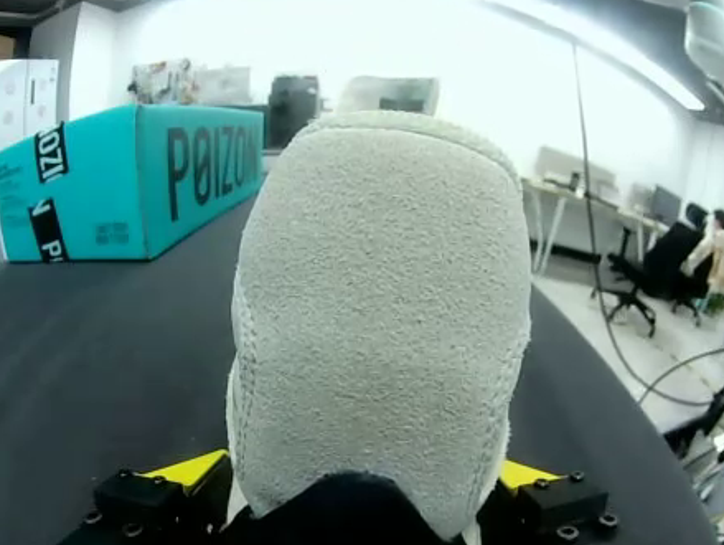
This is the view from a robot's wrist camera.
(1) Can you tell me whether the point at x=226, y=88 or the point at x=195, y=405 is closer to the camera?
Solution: The point at x=195, y=405.
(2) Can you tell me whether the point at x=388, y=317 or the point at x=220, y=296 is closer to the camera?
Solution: The point at x=388, y=317.
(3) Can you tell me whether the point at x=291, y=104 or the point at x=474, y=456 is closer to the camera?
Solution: The point at x=474, y=456.
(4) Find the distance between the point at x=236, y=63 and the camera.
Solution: 2.575 m.
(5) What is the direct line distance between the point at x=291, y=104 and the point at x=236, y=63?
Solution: 0.832 m.
